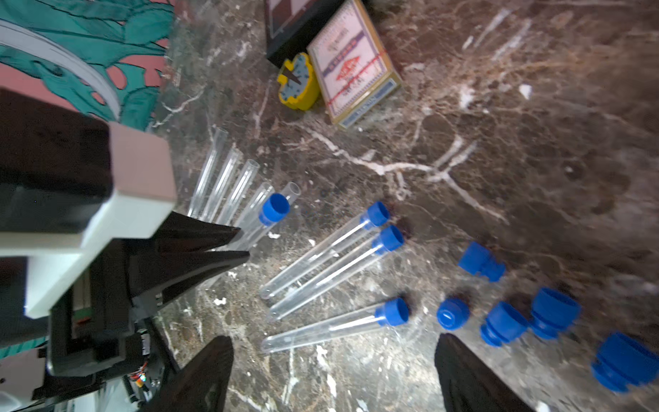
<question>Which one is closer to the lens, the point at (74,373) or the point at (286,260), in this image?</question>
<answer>The point at (74,373).</answer>
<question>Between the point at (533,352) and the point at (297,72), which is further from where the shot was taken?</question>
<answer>The point at (297,72).</answer>
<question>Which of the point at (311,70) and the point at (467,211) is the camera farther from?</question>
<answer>The point at (311,70).</answer>
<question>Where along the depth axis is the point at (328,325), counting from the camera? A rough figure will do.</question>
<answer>0.21 meters.</answer>
